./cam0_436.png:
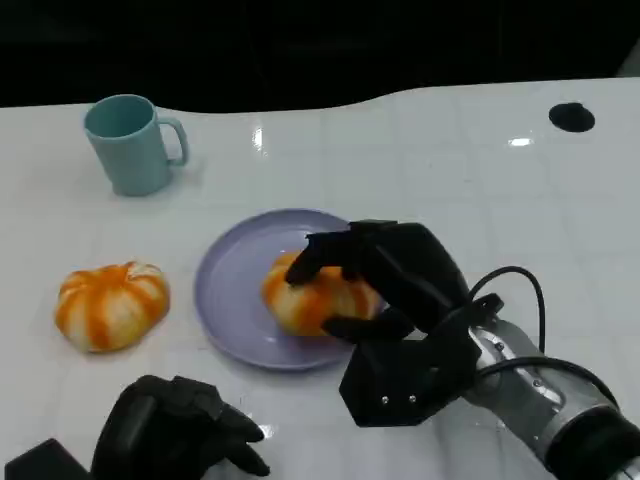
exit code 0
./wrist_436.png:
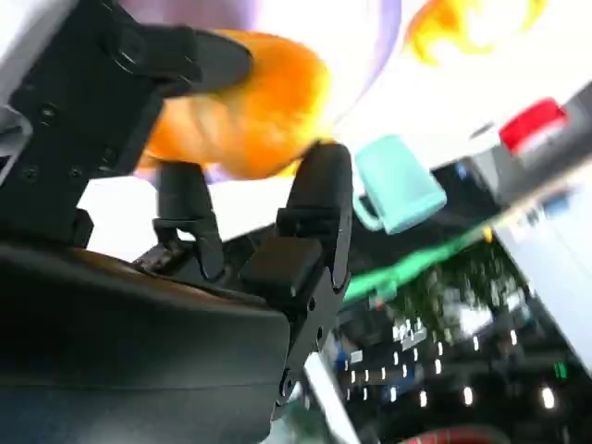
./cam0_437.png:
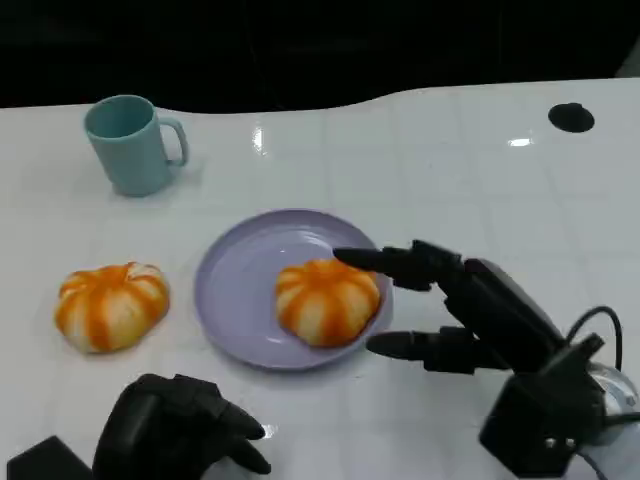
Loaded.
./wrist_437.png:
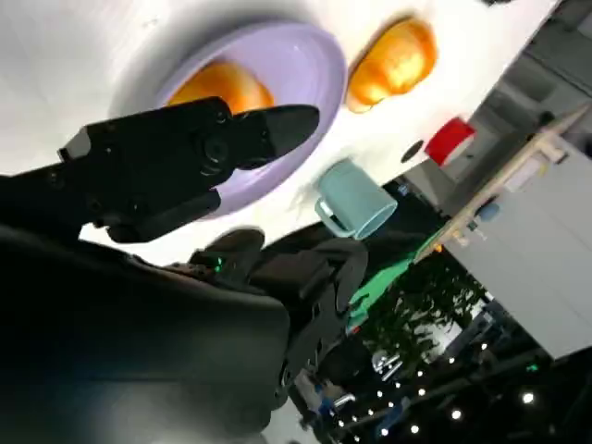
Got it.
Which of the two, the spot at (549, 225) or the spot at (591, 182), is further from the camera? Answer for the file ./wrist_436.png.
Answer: spot at (549, 225)
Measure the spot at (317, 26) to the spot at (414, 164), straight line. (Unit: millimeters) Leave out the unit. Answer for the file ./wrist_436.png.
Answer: 236
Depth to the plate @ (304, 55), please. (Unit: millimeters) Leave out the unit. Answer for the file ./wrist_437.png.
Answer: 279
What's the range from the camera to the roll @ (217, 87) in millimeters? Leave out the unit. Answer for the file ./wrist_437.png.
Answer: 225
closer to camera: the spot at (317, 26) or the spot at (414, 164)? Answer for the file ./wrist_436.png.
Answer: spot at (317, 26)
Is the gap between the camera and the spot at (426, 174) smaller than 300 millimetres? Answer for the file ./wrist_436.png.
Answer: no
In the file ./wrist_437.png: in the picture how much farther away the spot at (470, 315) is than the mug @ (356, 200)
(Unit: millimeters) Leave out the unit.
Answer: 3538
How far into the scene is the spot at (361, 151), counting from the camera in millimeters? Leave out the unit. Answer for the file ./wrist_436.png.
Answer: 420
